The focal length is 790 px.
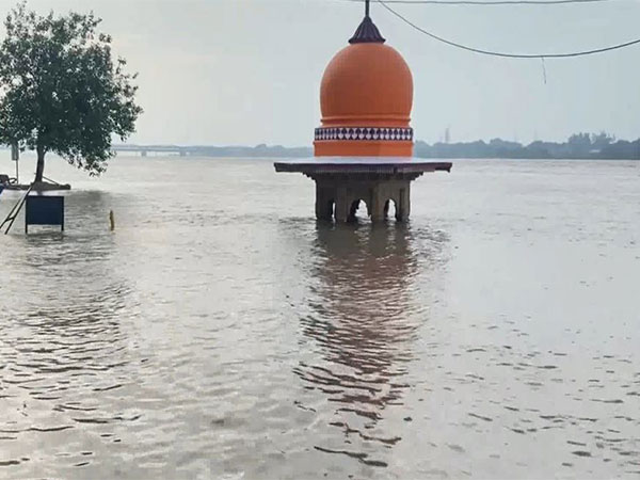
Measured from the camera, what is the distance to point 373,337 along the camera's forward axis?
31.2 feet

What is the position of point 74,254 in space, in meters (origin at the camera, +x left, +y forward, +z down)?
(5.21, 16.75, 0.31)

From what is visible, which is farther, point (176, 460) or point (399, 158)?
point (399, 158)

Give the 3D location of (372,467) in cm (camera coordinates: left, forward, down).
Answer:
(-38, 567, 163)

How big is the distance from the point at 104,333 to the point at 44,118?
119 ft

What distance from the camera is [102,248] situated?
59.3 ft

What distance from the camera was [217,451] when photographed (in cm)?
590

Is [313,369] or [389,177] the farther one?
[389,177]

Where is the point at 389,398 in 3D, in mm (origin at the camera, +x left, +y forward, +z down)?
(-638, 7215, 1446)

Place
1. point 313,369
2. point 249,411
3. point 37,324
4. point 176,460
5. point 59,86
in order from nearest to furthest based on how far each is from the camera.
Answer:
point 176,460 < point 249,411 < point 313,369 < point 37,324 < point 59,86

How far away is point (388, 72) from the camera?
24781mm

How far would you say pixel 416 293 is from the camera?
41.3 ft

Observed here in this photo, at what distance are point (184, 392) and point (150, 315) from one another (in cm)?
353

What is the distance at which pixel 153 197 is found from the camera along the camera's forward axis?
4069 cm

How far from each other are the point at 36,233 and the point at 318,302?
459 inches

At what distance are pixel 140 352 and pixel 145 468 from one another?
3.24 m

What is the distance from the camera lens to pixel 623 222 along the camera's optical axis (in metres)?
28.2

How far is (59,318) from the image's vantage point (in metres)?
10.4

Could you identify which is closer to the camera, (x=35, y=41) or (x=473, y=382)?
(x=473, y=382)

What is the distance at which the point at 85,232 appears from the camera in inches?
846

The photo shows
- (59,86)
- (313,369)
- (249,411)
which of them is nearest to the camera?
(249,411)

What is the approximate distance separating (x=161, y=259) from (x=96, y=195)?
1018 inches

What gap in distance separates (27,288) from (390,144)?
1431 centimetres
